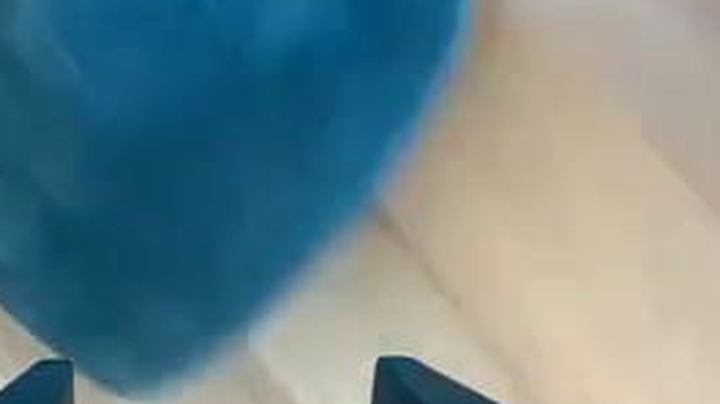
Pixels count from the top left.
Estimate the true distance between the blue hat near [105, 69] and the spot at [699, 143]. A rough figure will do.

10 cm

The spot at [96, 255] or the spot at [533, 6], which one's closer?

the spot at [533, 6]

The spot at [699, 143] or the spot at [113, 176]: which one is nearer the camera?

the spot at [699, 143]

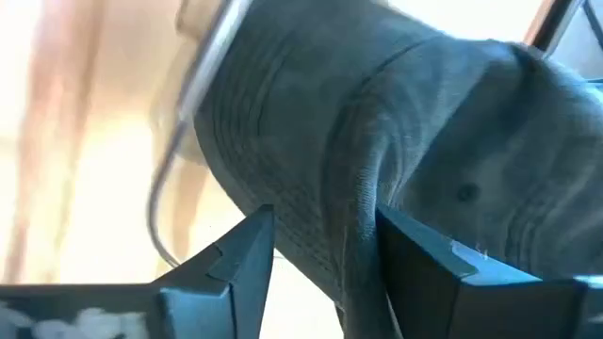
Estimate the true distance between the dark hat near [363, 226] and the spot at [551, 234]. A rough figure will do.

10 cm

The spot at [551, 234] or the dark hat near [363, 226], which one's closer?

the dark hat near [363, 226]

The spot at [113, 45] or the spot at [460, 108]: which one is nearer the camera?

the spot at [460, 108]

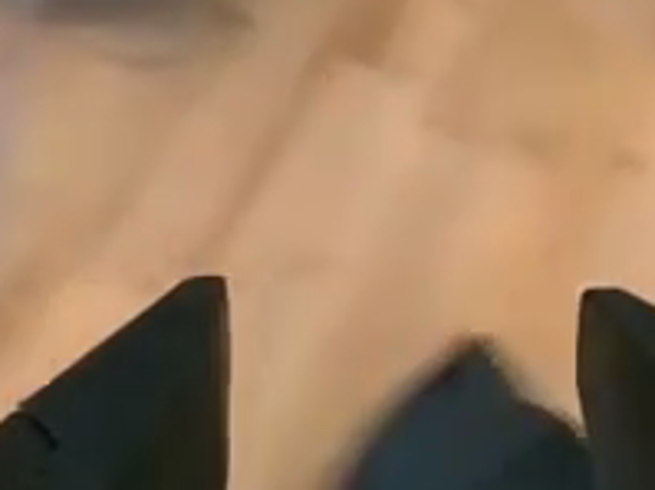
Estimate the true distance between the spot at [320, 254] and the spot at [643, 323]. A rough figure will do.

33 cm

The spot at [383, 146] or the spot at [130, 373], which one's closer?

the spot at [130, 373]

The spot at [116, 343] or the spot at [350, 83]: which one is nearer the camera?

the spot at [116, 343]

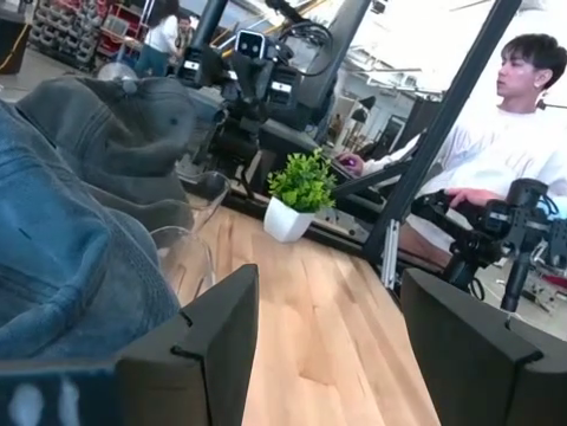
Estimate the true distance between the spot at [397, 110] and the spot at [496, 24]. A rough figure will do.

319 cm

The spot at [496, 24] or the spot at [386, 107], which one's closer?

the spot at [496, 24]

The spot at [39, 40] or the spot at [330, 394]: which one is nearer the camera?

the spot at [330, 394]

